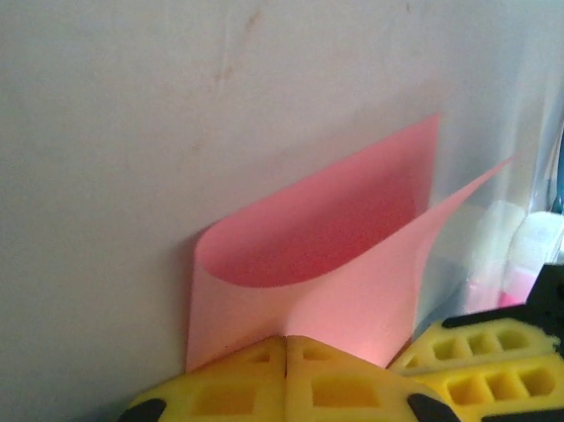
### Is the gap between the camera and the paper at (338,231) smaller than 2 inches? Write 1 for yes and 0 for no.
0

### Determine whether the spot at (333,408) is located at a distance greater than 3.6 inches from the camera. Write 1 for yes and 0 for no.
0

### Need to know how much deeper the spot at (432,99) is than the spot at (418,396).
I'd say 2.0 inches.

### How far away does the spot at (208,364) sit from the point where this was shot?
It's 3.0 inches away.

### What distance is there between the paper at (338,231) and the spot at (493,34)?
It comes to 3.7 inches.

### Estimate the camera's range to the spot at (4,295).
1.8 inches, roughly.

### How far back from the lens is the spot at (493,34)?
Roughly 5.2 inches.

### Distance between the spot at (432,99) and the spot at (250,202) please
~2.8 inches

